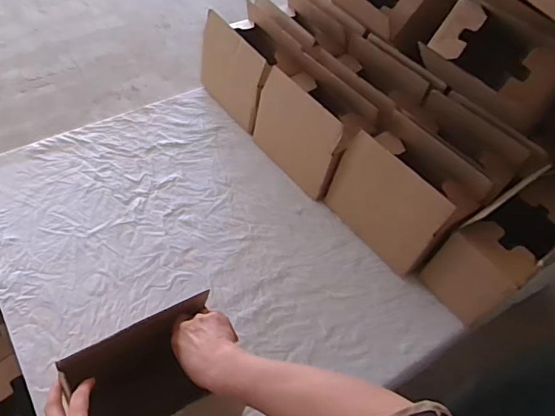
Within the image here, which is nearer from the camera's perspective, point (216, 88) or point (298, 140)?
point (298, 140)

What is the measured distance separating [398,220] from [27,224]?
73.2cm

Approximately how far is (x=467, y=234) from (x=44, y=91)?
192.9 centimetres

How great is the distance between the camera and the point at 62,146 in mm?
1031

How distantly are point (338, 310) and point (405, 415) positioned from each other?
0.493m

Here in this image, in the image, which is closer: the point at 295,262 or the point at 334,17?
the point at 295,262

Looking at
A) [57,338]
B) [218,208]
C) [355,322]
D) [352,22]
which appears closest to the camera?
[57,338]

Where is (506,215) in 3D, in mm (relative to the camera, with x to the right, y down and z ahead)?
(412, 11, 943)

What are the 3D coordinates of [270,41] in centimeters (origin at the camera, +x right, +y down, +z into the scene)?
(-2.1, -40.4, 112.5)

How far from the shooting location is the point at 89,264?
0.870m

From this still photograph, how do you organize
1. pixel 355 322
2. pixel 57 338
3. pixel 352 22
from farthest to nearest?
1. pixel 352 22
2. pixel 355 322
3. pixel 57 338

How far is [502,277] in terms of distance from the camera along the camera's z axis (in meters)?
0.821

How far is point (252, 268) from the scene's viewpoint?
93.7 centimetres

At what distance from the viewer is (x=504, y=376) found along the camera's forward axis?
4.077 ft

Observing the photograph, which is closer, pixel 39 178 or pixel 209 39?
pixel 39 178

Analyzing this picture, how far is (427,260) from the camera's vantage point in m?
0.937

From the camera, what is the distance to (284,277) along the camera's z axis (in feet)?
3.088

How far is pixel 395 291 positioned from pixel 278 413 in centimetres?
53.2

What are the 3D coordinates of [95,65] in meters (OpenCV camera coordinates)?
(-0.938, -0.736, 2.253)

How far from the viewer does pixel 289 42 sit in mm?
1080

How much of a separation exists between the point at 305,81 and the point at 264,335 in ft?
1.866

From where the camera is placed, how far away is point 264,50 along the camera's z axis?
3.719 feet

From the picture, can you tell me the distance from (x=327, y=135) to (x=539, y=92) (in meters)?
0.366
